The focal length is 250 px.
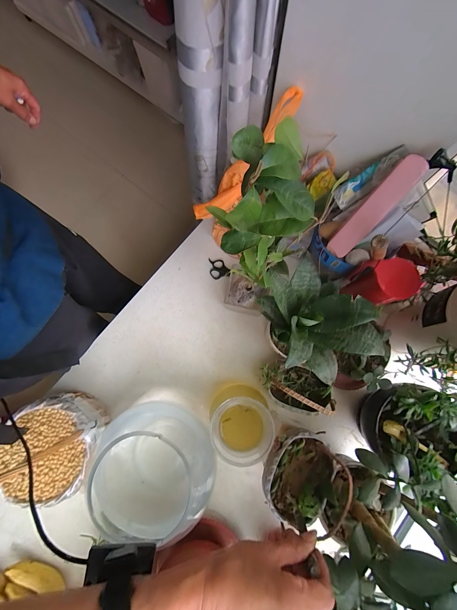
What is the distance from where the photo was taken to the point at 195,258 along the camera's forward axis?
684 millimetres

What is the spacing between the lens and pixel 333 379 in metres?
0.479

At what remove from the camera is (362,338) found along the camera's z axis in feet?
1.386

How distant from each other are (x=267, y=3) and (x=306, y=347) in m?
0.535

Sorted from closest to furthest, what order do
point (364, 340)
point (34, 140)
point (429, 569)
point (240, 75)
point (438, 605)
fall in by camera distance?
point (438, 605)
point (429, 569)
point (364, 340)
point (240, 75)
point (34, 140)

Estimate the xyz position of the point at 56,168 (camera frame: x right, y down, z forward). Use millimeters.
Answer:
(-925, -731, 1369)

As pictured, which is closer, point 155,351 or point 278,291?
point 278,291

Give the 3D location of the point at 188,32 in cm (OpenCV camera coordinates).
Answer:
(-6.6, -45.3, 42.4)

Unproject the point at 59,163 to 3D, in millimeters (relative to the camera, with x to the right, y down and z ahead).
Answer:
(-922, -769, 1385)

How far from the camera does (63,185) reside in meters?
1.370

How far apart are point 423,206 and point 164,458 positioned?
2.398ft

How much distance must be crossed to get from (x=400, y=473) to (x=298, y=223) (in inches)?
15.11

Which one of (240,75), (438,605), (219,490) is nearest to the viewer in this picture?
(438,605)

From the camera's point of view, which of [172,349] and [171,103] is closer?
[172,349]

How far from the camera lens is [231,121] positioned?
1.806ft

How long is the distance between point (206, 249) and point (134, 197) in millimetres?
1050

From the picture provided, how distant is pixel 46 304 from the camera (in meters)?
0.353

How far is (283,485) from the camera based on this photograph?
0.426m

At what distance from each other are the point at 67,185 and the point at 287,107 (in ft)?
4.349

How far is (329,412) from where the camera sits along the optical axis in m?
0.472

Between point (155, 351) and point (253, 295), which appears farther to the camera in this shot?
point (155, 351)

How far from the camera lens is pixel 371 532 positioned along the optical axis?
13.36 inches

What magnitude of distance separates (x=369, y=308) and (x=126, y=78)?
196.1 cm
